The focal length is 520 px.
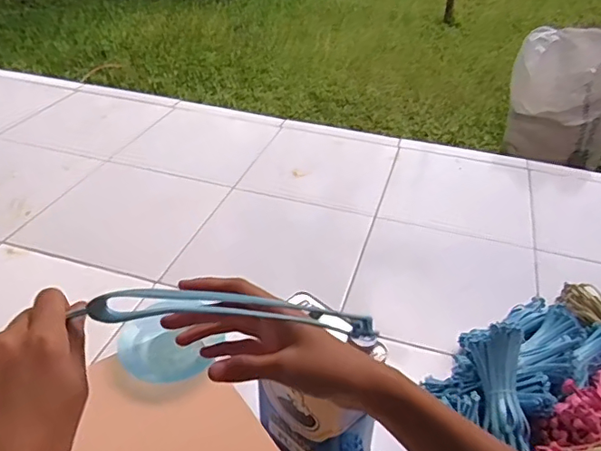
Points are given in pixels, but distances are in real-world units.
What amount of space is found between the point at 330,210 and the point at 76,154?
73.9cm

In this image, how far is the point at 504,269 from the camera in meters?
1.163

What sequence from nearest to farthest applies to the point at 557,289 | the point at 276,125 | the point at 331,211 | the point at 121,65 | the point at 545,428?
1. the point at 545,428
2. the point at 557,289
3. the point at 331,211
4. the point at 276,125
5. the point at 121,65

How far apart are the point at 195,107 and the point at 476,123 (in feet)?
4.023

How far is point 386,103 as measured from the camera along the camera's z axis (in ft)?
7.744

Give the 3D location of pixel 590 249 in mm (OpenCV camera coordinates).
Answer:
(877, 71, 1550)

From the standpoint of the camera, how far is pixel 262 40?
9.132ft

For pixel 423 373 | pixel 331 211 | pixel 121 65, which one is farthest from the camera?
pixel 121 65

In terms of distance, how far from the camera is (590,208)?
147.8cm

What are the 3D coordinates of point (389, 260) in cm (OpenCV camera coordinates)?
(21.7, 8.5, 126.2)

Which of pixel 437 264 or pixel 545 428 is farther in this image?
pixel 437 264

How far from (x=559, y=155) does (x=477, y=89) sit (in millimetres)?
932

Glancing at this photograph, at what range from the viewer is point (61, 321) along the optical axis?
1.003 ft

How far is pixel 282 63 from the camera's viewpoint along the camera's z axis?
2623 mm

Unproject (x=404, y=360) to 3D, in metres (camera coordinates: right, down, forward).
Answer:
(0.191, 0.245, 0.952)

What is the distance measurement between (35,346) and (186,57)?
2.486 metres

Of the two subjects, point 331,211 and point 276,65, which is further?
point 276,65

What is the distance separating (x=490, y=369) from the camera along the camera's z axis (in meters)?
0.819

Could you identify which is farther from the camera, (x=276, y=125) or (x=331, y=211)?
(x=276, y=125)

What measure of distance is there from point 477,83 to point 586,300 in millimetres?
1792

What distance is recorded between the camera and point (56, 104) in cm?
172.2

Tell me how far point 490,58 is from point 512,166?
56.81 inches

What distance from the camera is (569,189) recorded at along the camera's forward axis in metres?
1.466
